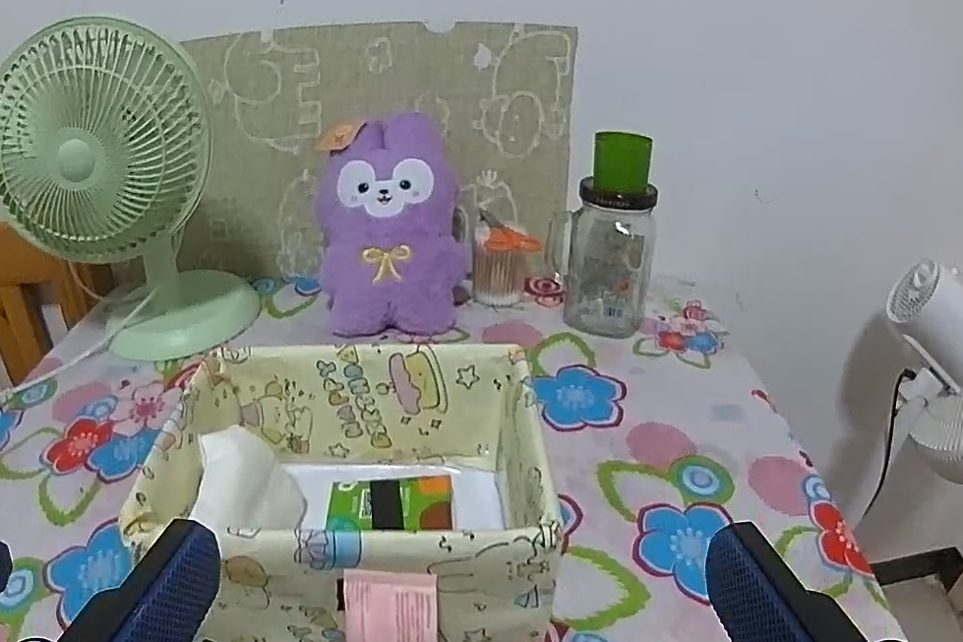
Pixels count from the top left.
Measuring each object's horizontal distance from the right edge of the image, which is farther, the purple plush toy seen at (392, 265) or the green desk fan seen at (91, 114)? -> The green desk fan.
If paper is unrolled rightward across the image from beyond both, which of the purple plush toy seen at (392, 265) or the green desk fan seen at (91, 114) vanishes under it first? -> The green desk fan.
